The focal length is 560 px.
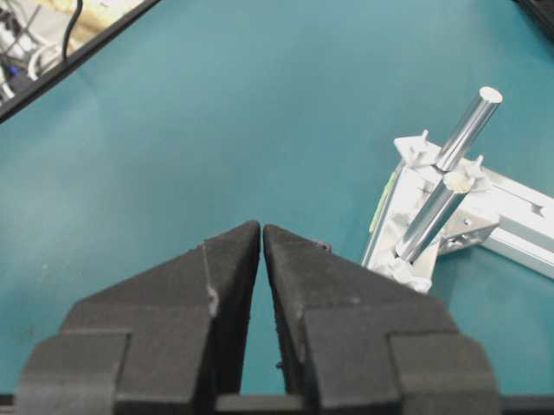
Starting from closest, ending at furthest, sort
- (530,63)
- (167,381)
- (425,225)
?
(167,381) < (425,225) < (530,63)

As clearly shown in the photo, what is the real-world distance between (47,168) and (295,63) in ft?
0.617

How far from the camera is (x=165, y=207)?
0.957 feet

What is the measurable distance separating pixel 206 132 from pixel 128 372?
27.2cm

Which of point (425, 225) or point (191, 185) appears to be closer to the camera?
point (425, 225)

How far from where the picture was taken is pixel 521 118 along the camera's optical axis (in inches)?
15.78

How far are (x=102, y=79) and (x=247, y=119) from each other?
91 mm

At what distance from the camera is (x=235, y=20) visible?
1.367 ft

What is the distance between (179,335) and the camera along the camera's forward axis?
77 millimetres

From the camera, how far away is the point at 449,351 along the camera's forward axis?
0.074 meters

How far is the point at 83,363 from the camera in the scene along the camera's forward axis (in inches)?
2.79

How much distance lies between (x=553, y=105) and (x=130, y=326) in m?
0.424

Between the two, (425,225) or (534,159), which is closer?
(425,225)

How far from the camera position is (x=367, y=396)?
68 mm

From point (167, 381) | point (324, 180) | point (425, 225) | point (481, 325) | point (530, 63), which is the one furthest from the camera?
point (530, 63)

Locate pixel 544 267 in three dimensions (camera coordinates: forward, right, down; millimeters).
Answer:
(301, 145, 28)

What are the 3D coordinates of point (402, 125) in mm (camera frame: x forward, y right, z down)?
(371, 85, -59)

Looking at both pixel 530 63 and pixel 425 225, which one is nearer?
pixel 425 225

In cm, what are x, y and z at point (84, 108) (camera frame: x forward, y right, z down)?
(32.3, -10.9, -6.2)

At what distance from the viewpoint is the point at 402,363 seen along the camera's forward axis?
72 mm

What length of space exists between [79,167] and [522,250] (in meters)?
0.238

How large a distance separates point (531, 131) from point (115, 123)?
280 mm

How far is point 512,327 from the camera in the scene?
0.929 feet
